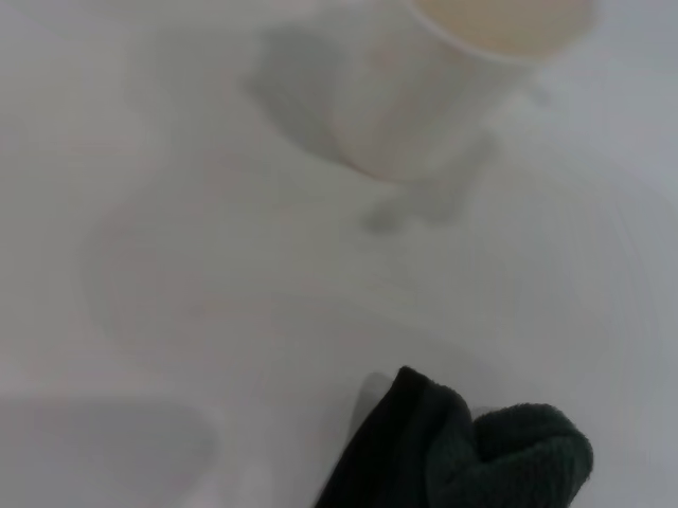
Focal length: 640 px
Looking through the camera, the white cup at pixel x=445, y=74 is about 0.191 m away.
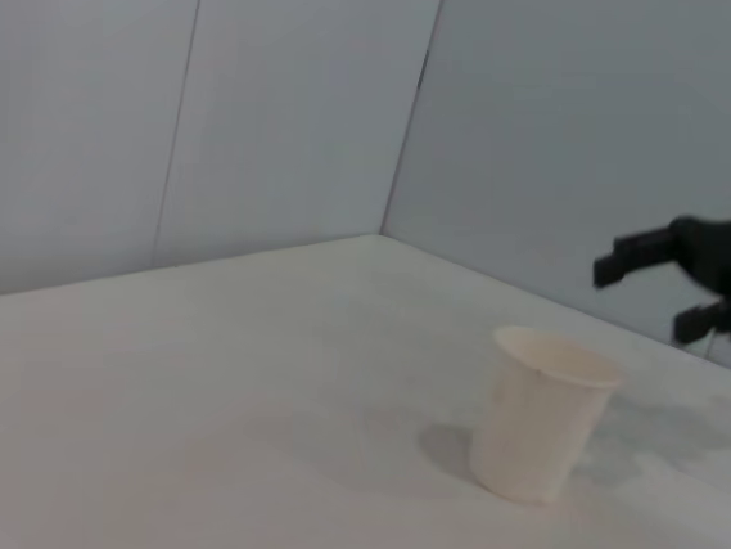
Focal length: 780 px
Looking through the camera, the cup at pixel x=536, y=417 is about 0.412 m away.
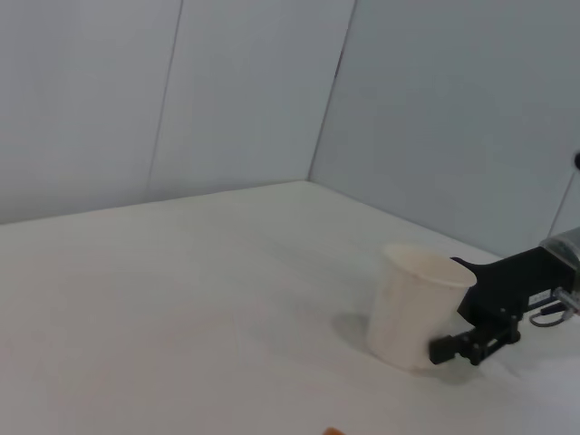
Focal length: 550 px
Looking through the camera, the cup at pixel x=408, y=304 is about 0.412 m away.
